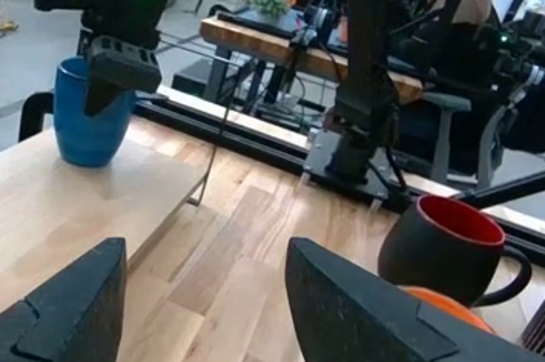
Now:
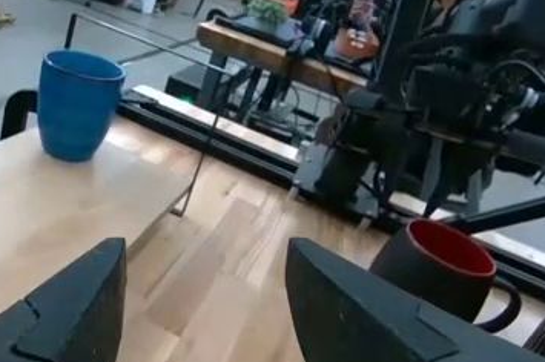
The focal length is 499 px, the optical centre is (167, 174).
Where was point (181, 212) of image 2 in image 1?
[198, 201]
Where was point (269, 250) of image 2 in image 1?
[284, 233]
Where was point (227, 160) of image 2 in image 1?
[240, 150]
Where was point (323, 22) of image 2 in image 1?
[324, 11]
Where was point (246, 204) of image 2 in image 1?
[259, 191]
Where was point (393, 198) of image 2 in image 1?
[404, 179]
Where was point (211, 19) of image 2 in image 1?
[213, 15]
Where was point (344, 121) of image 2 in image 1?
[348, 110]
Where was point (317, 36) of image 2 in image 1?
[319, 25]
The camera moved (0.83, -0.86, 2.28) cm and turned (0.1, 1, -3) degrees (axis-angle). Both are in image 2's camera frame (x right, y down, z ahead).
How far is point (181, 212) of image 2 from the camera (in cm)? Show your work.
In image 1: (198, 201)
Lens distortion: small
With the camera's turn undone = (198, 201) rotated by (-0.1, -1, 3) degrees = (188, 203)
Shift in y = 203 - 212 = -9 px, too small to triangulate
Depth by eye: about 60.6 cm
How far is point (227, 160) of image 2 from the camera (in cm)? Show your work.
In image 1: (240, 150)
Lens distortion: small
With the camera's turn undone = (240, 150) rotated by (-0.1, -1, 3) degrees = (232, 155)
Shift in x = 232 - 227 = 5 px, too small to triangulate
Depth by eye: about 77.1 cm
